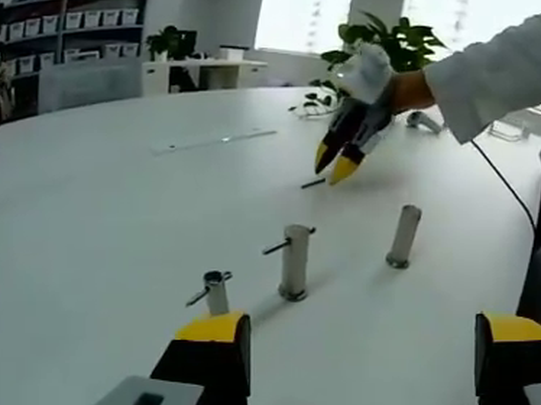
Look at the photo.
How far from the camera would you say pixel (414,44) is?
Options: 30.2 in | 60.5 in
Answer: 30.2 in
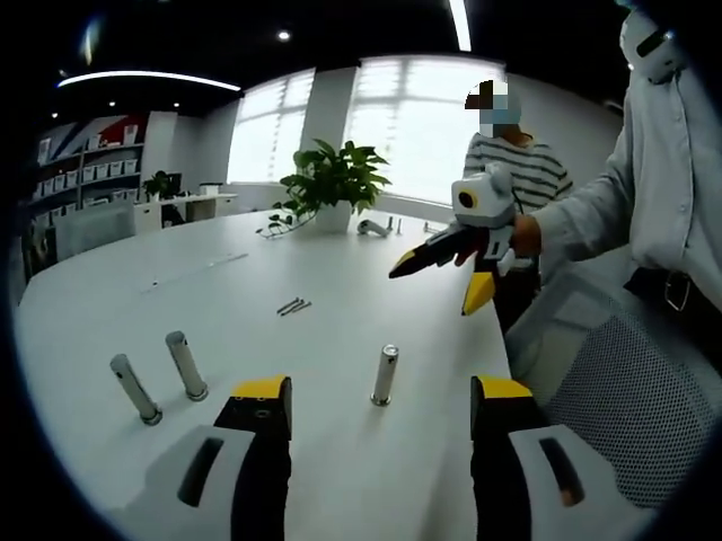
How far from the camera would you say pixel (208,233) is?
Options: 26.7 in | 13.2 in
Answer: 26.7 in
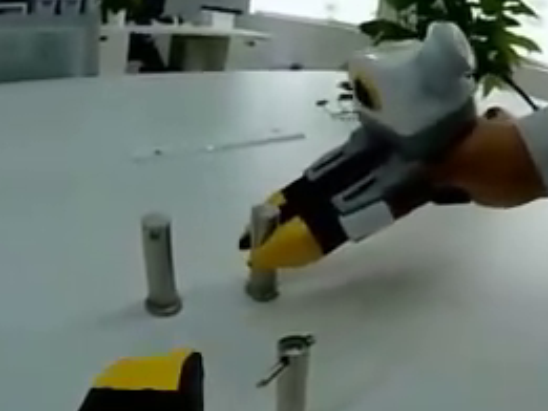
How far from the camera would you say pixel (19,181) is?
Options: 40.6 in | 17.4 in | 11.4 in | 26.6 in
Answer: 17.4 in
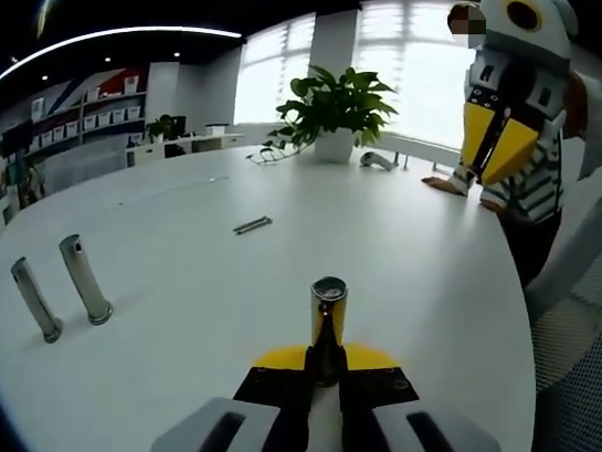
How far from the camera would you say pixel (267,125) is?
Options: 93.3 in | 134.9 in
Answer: 134.9 in
